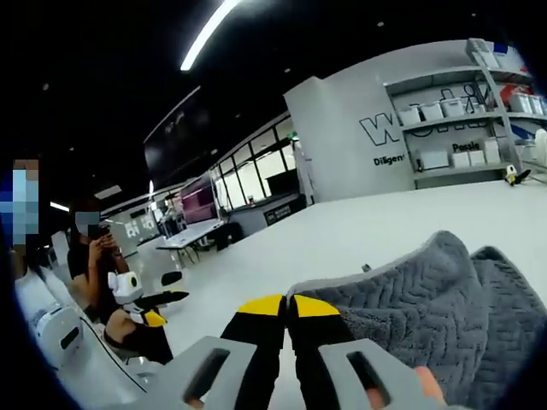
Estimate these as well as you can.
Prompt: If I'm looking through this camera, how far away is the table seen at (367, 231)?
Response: 55.5 cm.

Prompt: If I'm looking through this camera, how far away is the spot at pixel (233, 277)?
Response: 51.4 cm.

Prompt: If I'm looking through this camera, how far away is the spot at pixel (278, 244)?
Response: 70.7 cm.

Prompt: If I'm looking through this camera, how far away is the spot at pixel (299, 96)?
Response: 264.6 cm.

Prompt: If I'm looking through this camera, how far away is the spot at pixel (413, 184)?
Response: 209.6 cm.

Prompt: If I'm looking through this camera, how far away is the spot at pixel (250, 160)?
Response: 491.9 cm.

